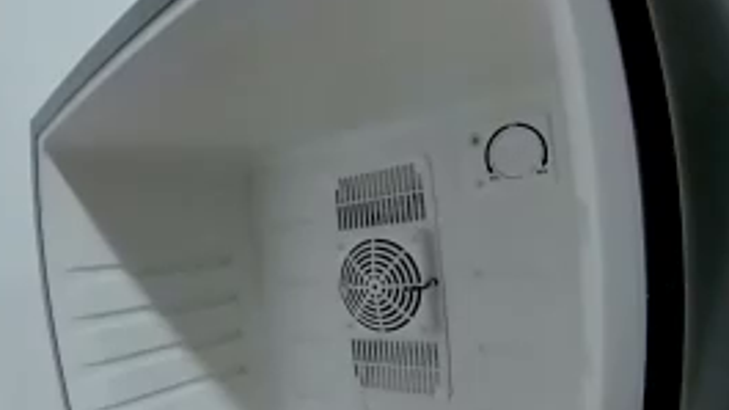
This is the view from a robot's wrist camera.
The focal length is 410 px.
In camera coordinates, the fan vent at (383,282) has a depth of 34.1 cm.
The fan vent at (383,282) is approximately 7.5 cm in width.
